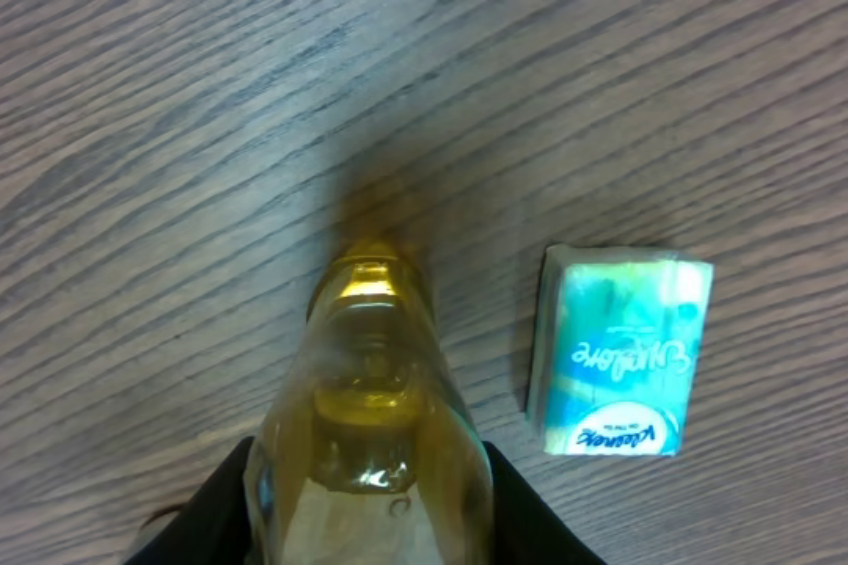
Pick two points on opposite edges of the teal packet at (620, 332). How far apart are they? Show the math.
Real size ≈ 7.4 cm
Edge pixels: (607, 454), (630, 248)
Size in the image = √((630 - 607)² + (454 - 248)²) = 207 px
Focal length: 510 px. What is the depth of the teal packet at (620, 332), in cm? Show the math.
Distance = focal length × real size / size in the image = 510 × 7.4 / 207 = 18.2 cm
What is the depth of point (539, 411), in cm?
19.0
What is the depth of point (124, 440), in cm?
21.4
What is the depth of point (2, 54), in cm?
17.1
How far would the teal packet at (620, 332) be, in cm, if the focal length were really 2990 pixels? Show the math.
Distance = focal length × real size / size in the image = 2990 × 7.4 / 207 = 106.9 cm
